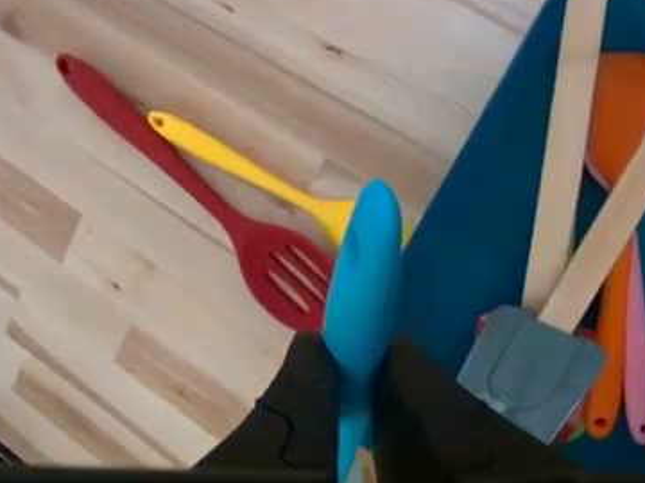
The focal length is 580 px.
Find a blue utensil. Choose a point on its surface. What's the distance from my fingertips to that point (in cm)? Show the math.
Where the fingertips would meet: pixel (354, 353), depth ≈ 10.9 cm
Blue utensil: pixel (366, 271), depth ≈ 8.9 cm
Forward = object depth - fingertip depth = 8.9 - 10.9 = -2.0 cm
Right of the fingertips ≈ 0.0 cm
Down from the fingertips ≈ -1.6 cm
Total distance = √(forward² + right² + down²) = √((-2.0)² + 0.0² + (-1.6)²) = 2.6 cm
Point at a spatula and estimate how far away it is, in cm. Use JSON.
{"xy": [287, 267], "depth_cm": 38.1}
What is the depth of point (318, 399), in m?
0.07
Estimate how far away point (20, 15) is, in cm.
42.6
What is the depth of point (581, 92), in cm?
25.7
